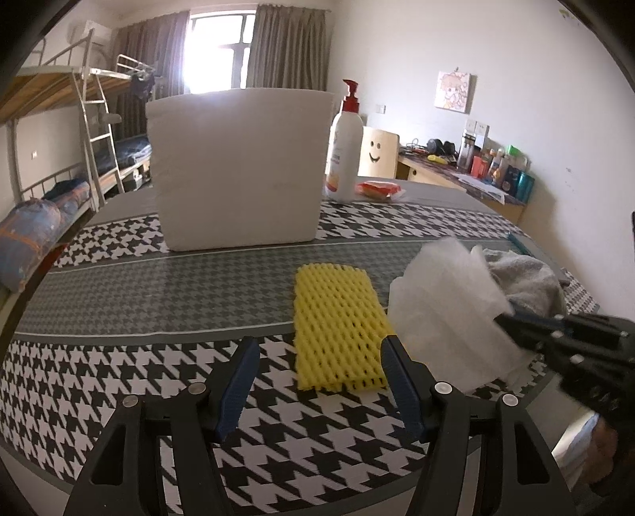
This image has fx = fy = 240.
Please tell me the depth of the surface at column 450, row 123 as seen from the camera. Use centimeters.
Approximately 120.5 cm.
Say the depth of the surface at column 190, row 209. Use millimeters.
Approximately 209 mm.
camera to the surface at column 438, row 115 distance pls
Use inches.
Approximately 50.2 in.
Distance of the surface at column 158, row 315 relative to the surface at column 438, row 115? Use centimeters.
Approximately 186.2 cm.
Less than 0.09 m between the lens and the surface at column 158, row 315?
No.
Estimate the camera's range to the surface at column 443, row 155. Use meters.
Approximately 1.136 m.
